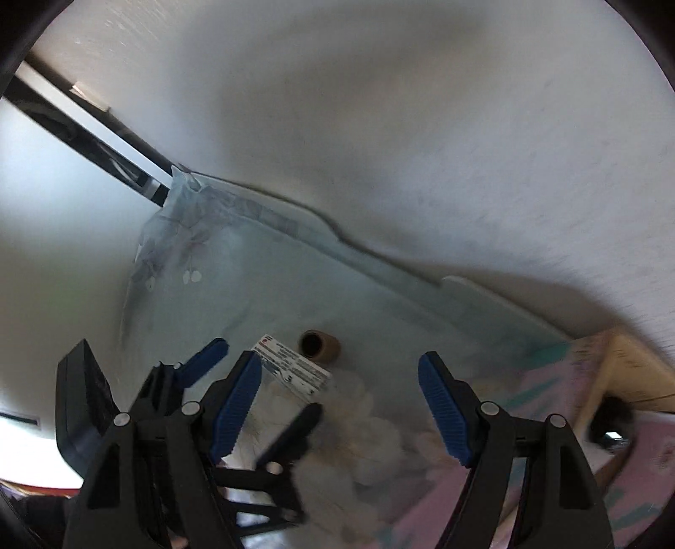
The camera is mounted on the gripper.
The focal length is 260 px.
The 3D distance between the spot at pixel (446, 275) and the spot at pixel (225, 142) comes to 20.1 cm.
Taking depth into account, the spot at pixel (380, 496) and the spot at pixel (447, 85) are 24.5 cm apart.
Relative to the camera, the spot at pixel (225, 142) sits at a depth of 16.9 cm.
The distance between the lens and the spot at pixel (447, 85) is 5.1 cm.
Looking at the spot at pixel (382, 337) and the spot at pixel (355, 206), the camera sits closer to the spot at pixel (355, 206).
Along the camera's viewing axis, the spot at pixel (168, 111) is 15.2 cm out.
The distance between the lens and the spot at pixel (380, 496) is 15.4 cm.
